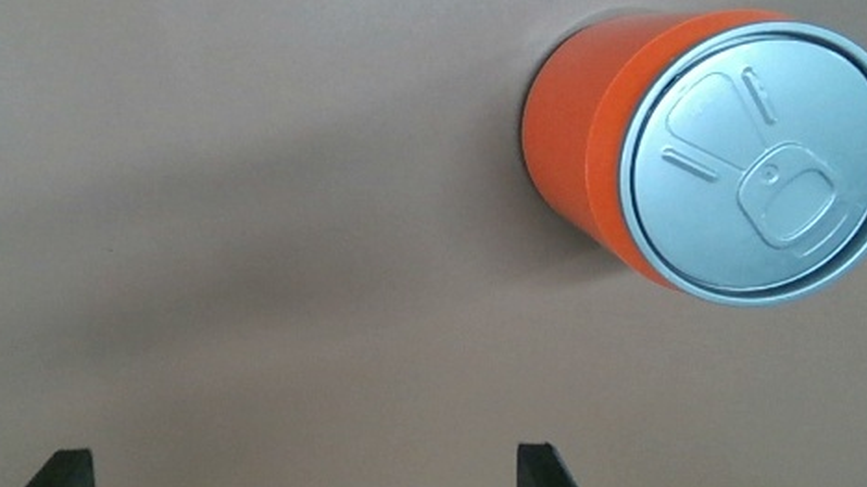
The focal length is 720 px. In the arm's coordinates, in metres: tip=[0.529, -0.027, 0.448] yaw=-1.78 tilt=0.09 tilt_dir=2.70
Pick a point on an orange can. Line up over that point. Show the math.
Orange can: at (727, 147)
Spot straight below the gripper: (347, 155)
Gap right in the image ≈ 0.220 m
Gap up in the image ≈ 0.033 m
Image right, in the arm's axes = (cos(yaw), sin(yaw)) = (cos(-1.78), sin(-1.78)) = (-0.208, -0.978)
Image up, in the arm's axes = (-sin(yaw), cos(yaw)) = (0.978, -0.208)
Move = gap right · image right + gap up · image up = 0.220 · (-0.208, -0.978) + 0.033 · (0.978, -0.208) = (-0.013, -0.222) m
New position = tip + move = (0.529, -0.027) + (-0.013, -0.222) = (0.516, -0.249) m
Distance to move = √((-0.013)² + (-0.222)²) = 0.222 m
Lined up before moving (within 0.02 m)? 0.222 ≥ 0.02, so no
